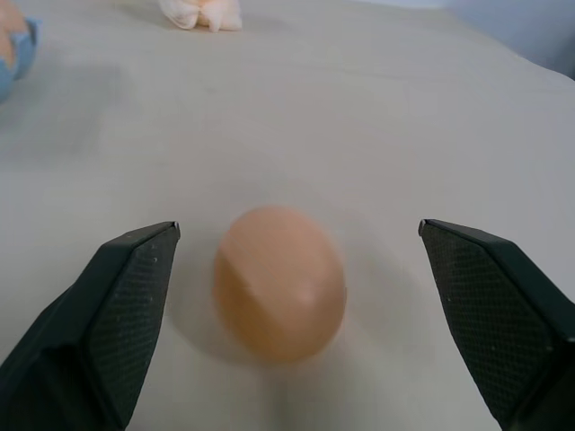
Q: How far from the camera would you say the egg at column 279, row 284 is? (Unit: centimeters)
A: 10.1 cm
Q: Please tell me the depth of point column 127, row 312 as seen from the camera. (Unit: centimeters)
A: 6.8 cm
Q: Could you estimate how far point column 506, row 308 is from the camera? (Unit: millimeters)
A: 66 mm
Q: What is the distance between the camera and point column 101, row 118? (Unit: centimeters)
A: 20.1 cm
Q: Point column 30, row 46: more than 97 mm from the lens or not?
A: yes
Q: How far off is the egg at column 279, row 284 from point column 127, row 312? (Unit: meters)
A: 0.044 m
